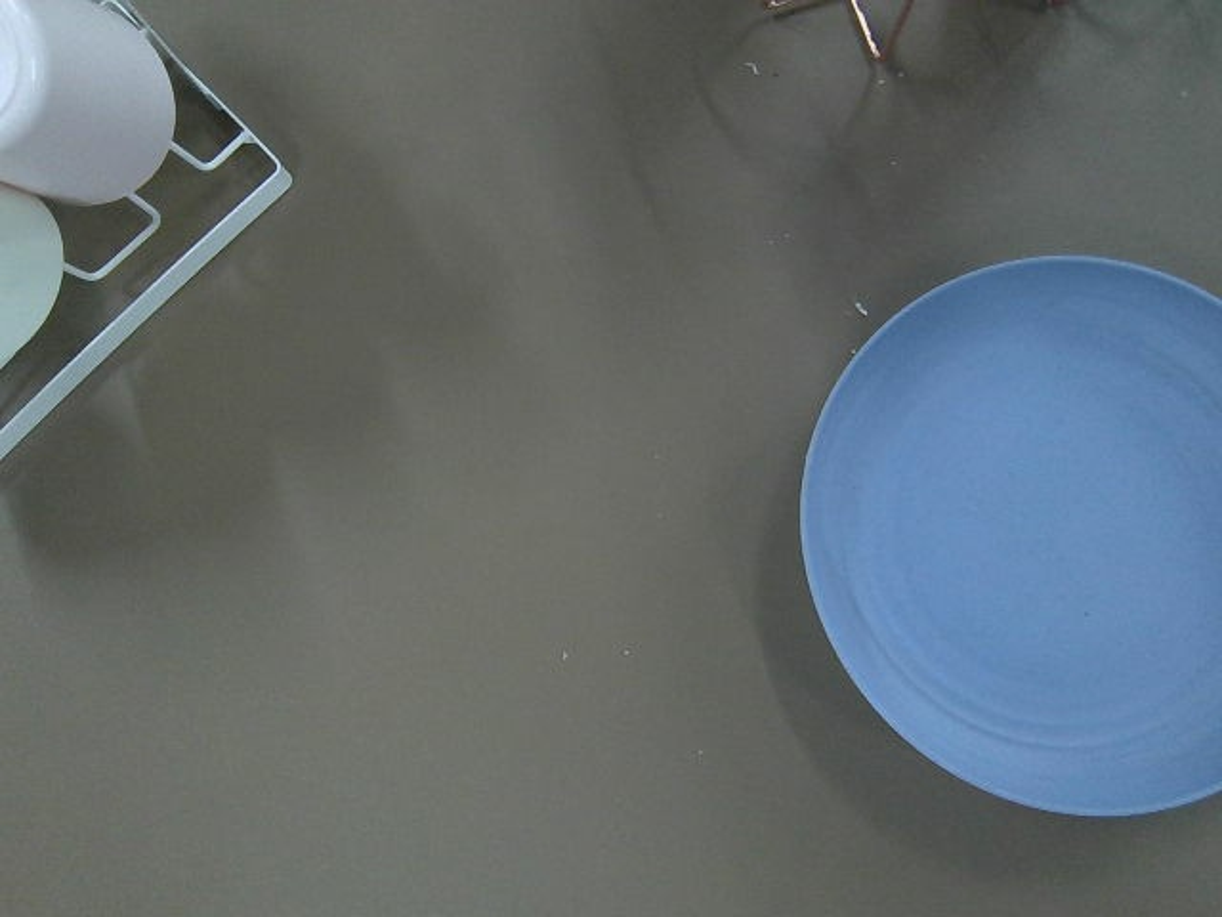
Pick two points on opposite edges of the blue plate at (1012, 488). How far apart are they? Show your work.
Real span ≈ 22.1 cm
Edges: (1011, 262), (1011, 799)
Span in pixels = 799 − 262 = 537 px
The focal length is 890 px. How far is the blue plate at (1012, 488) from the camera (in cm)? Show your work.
Depth = focal length × real span ÷ span in pixels = 890 × 22.1 ÷ 537 = 36.6 cm
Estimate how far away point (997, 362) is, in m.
0.39
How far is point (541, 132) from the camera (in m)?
0.42
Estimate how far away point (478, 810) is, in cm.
37.8
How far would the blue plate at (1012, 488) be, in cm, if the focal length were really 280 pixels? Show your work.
Depth = focal length × real span ÷ span in pixels = 280 × 22.1 ÷ 537 = 11.5 cm
